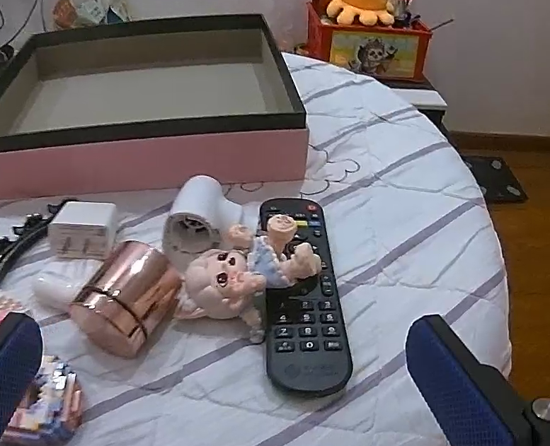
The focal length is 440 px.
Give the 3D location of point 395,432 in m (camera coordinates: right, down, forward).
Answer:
(0.065, 0.109, 0.204)

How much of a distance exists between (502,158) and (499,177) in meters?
0.161

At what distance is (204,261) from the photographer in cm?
24.4

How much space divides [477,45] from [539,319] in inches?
37.05

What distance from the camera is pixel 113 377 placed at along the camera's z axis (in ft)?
0.712

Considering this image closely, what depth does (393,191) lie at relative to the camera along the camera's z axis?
0.339 metres

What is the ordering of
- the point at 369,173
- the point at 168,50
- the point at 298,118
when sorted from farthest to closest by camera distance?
1. the point at 168,50
2. the point at 369,173
3. the point at 298,118

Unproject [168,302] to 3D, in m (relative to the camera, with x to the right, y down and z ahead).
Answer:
(-0.060, 0.046, 0.239)

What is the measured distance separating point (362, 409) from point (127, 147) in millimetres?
235

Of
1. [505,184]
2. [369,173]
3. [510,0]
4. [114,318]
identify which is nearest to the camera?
[114,318]

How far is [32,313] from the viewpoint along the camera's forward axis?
239 mm

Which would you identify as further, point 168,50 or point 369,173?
point 168,50

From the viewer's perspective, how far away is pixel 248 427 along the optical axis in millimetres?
203

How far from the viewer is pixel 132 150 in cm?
30.4

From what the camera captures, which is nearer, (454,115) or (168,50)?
(168,50)

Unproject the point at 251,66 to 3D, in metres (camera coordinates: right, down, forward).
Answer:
(-0.025, -0.181, 0.485)

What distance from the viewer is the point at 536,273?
1228mm

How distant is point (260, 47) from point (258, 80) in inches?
2.30

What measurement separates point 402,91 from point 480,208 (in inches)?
35.15

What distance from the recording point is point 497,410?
2.86 inches

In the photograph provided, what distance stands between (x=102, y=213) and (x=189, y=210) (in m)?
0.070

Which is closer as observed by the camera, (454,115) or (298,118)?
(298,118)

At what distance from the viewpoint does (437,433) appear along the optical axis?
20.5 centimetres
